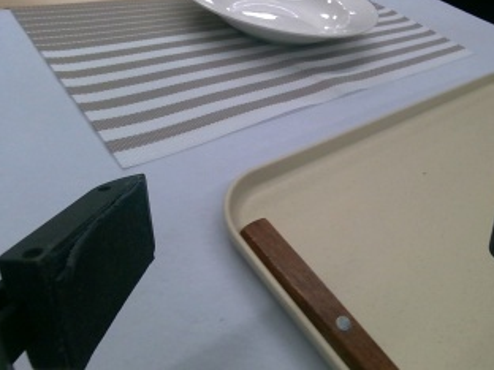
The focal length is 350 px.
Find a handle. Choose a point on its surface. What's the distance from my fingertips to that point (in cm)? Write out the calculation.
Where the fingertips would meet: pixel (315, 186), depth ≈ 11.2 cm
Handle: pixel (306, 291), depth ≈ 14.4 cm
Forward = object depth - fingertip depth = 14.4 - 11.2 = 3.2 cm
Right of the fingertips ≈ -0.1 cm
Down from the fingertips ≈ 4.5 cm
Total distance = √(forward² + right² + down²) = √(3.2² + (-0.1)² + 4.5²) = 5.5 cm
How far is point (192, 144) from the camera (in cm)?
21.9
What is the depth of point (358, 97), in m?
0.31
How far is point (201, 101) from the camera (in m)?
0.26
